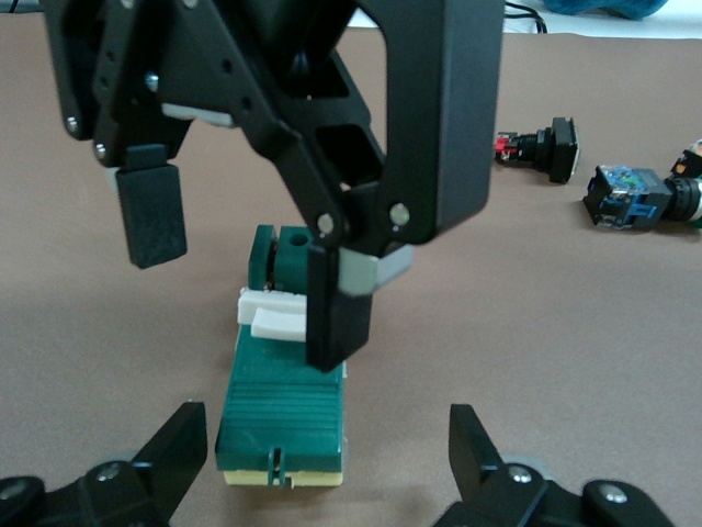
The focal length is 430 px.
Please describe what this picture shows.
Black robotic gripper parts are seen above a brownish surface, with a green and white rectangular device beneath them and several small electronic components at the right.
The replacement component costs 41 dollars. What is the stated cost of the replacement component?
The stated cost is 41 dollars.
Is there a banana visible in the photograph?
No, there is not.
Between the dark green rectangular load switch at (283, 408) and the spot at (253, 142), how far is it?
9.1 centimeters
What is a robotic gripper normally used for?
It is normally used for grasping and moving objects.
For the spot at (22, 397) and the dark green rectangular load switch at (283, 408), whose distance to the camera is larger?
the spot at (22, 397)
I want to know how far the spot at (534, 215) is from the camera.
29.8 centimeters
